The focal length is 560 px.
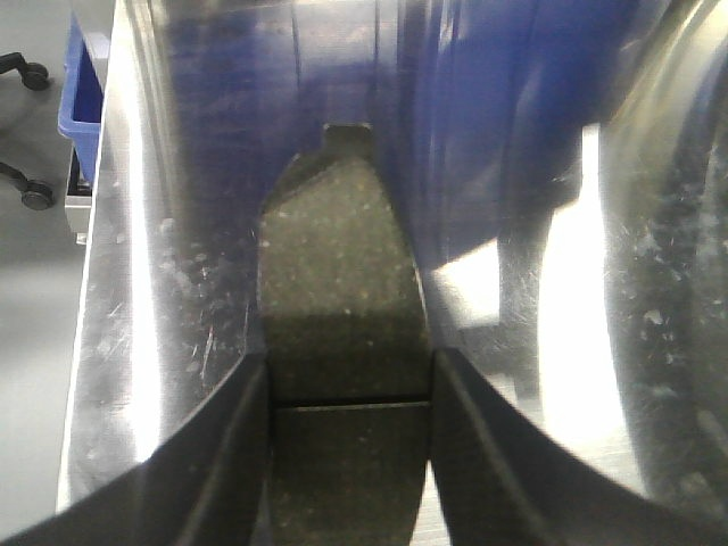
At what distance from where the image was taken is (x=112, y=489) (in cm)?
6.9

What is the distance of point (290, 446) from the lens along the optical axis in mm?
122

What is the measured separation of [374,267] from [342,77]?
1.146 feet

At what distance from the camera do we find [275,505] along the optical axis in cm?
12.7

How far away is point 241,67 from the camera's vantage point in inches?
16.93

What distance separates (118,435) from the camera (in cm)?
27.7

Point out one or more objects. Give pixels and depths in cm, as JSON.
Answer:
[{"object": "steel tabletop", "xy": [149, 284], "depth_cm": 32.2}]

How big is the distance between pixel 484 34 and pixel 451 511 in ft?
1.515

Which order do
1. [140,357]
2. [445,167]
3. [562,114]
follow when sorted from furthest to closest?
[562,114], [445,167], [140,357]

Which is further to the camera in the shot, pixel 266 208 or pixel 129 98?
pixel 129 98

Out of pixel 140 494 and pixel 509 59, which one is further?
pixel 509 59

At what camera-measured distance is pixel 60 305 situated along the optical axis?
116.6 centimetres

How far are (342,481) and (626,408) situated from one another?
0.248 meters

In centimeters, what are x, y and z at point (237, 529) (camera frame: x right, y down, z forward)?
(-1.7, 4.2, 8.4)

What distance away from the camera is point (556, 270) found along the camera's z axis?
362 millimetres

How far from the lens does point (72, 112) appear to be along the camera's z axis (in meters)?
0.878

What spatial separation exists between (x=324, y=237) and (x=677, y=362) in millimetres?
304

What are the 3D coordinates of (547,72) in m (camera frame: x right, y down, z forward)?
(0.164, -0.146, 0.469)
